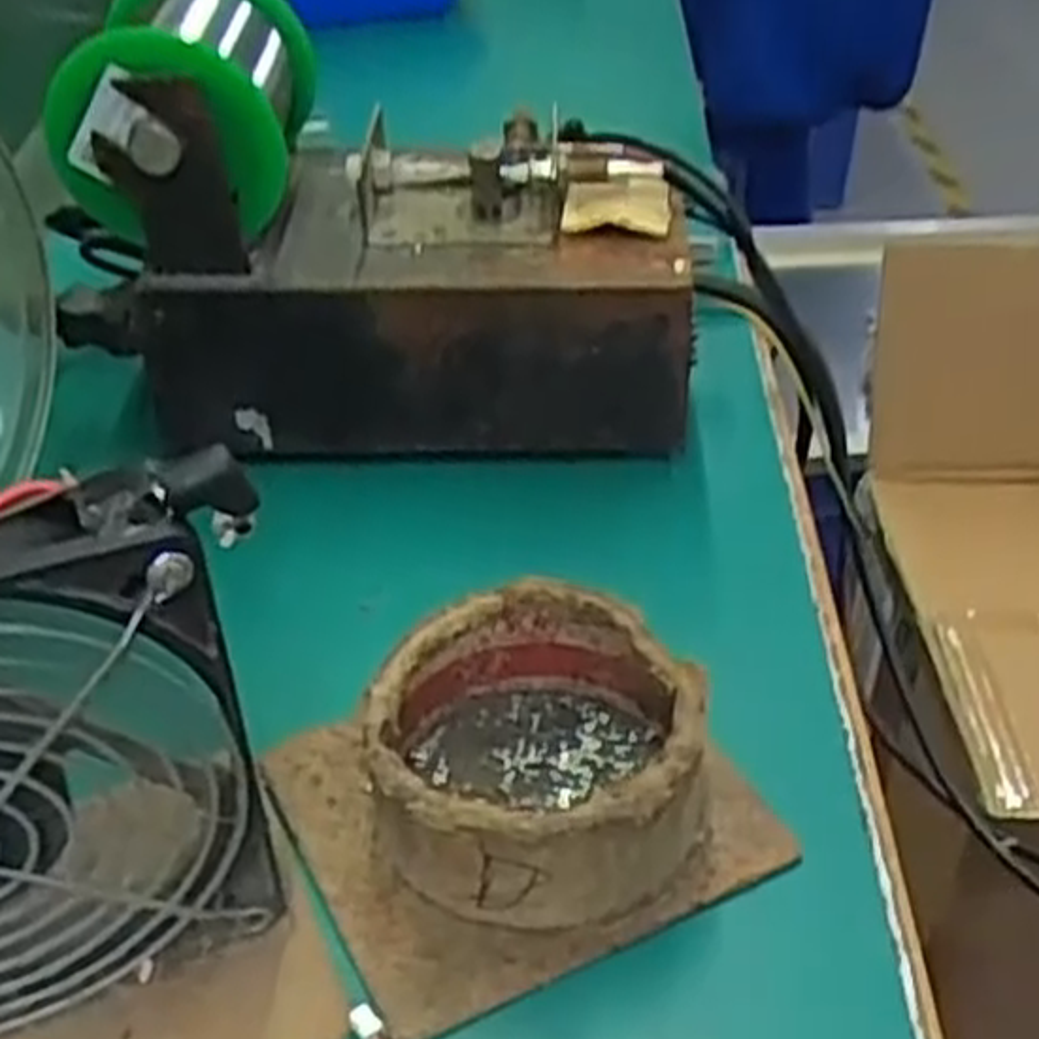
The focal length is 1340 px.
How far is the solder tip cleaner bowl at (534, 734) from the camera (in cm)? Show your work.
Endpoints: (534, 579), (534, 931)
True size ~ 8.8 cm
Size in pixels = 931 - 579 = 352 px
Depth = focal length * true size / size in pixels = 1340 * 8.8 / 352 = 33.5 cm
